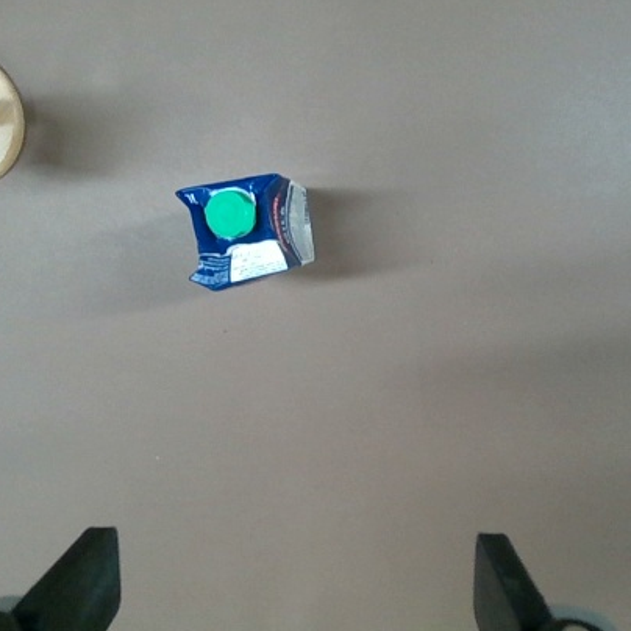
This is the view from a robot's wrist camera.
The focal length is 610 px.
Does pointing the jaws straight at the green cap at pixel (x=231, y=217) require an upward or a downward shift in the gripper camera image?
Up.

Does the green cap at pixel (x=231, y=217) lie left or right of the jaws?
Left.

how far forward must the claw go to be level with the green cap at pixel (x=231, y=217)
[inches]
Approx. 9.4 in.

